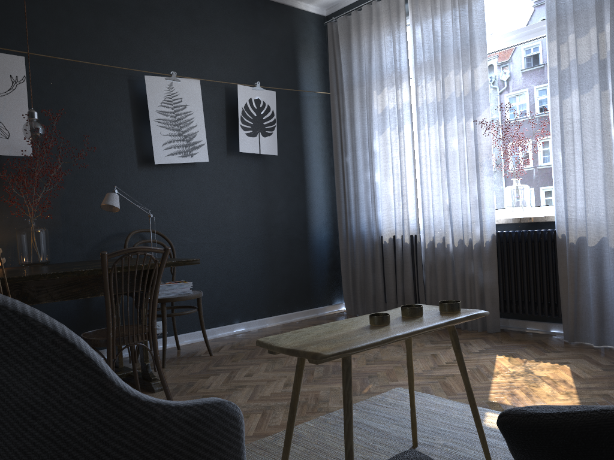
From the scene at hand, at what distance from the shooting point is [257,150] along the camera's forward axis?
4.57 metres

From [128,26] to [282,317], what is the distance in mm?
2688

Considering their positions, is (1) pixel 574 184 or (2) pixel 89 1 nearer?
(1) pixel 574 184

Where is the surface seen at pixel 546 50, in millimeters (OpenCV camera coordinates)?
(1753, -1376, 3891)

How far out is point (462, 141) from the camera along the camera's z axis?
3.97 m

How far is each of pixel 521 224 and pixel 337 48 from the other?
2372 mm

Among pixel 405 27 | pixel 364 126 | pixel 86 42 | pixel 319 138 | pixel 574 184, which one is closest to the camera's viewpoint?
pixel 574 184

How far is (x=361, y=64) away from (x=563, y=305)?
2.65m

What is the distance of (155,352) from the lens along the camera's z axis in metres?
2.58

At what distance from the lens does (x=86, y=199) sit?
373 cm

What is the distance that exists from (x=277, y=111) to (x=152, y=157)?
1.33 metres

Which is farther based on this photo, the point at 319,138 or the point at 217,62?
the point at 319,138

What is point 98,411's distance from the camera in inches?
31.7

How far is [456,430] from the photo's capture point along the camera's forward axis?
2.15 meters

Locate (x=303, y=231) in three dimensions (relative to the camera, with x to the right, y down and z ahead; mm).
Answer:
(-37, -66, 5034)

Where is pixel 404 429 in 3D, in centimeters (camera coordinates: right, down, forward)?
(40, 79, 219)

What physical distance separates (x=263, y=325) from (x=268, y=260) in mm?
573

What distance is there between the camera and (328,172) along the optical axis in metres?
5.27

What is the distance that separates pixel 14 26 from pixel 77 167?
3.18ft

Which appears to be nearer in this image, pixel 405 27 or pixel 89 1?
pixel 89 1

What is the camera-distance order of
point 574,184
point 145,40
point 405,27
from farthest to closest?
1. point 405,27
2. point 145,40
3. point 574,184

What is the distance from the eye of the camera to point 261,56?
4.77 metres

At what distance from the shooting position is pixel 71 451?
2.63ft
